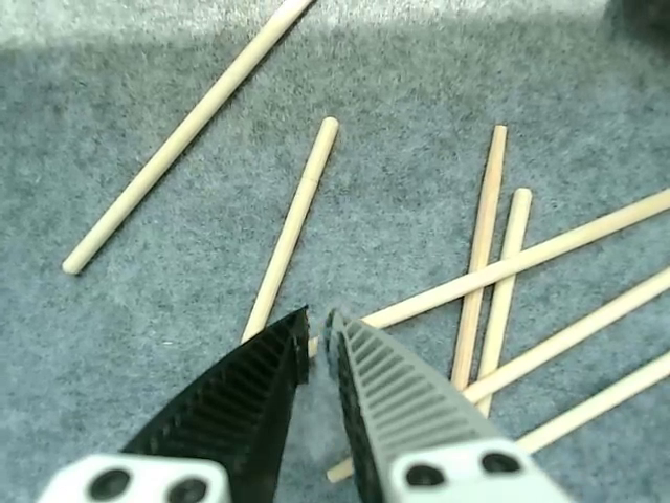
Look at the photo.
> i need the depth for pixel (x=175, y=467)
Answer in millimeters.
Roughly 73 millimeters
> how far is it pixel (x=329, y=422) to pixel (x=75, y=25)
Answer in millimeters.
Roughly 150 millimeters
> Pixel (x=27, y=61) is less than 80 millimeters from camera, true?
Nope
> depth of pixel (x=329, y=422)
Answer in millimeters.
Roughly 161 millimeters
